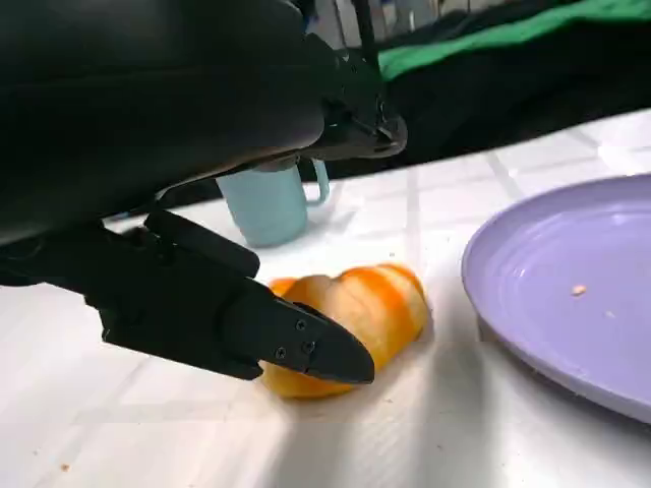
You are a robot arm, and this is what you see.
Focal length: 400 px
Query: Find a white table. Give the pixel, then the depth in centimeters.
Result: 448,426, 16.5 centimetres
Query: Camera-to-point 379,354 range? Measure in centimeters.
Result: 18.4 centimetres
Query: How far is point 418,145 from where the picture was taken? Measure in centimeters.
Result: 68.8 centimetres
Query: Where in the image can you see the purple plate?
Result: 569,295
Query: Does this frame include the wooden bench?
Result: no
